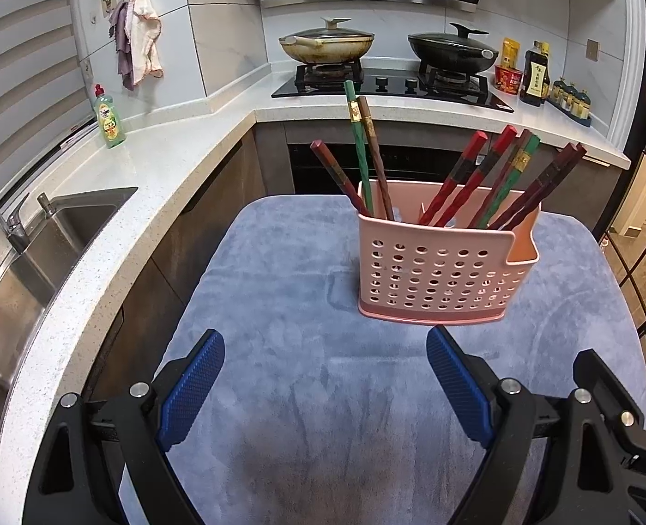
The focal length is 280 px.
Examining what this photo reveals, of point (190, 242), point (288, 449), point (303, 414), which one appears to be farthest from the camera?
point (190, 242)

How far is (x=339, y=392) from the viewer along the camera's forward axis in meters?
0.27

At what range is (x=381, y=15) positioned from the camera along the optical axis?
0.83m

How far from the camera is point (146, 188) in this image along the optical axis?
451 millimetres

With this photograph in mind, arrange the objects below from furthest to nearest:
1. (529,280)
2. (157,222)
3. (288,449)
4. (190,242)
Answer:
1. (190,242)
2. (157,222)
3. (529,280)
4. (288,449)

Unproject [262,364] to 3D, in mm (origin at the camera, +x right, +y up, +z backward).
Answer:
(-67, -113, -297)

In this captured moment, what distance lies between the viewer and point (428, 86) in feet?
2.48

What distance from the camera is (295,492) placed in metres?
0.20

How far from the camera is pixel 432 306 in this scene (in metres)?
0.29

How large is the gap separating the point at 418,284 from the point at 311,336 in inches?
5.25

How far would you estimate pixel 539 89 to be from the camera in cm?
68.4

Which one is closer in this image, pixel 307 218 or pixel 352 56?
pixel 307 218

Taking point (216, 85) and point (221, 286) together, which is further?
point (216, 85)

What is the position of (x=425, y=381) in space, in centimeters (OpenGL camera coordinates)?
(10.6, -12.5, -26.5)

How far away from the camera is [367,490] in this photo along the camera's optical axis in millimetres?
198

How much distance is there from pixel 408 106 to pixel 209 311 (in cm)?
66.5

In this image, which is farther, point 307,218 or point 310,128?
point 310,128

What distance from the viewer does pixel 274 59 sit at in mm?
1046

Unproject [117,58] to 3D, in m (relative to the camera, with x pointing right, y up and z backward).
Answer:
(-0.662, 0.640, -0.544)

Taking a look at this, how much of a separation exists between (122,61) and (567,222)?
47.40 inches

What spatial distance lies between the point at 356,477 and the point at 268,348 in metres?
0.17

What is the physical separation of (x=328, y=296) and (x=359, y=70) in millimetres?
921

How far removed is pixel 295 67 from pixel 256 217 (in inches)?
39.27
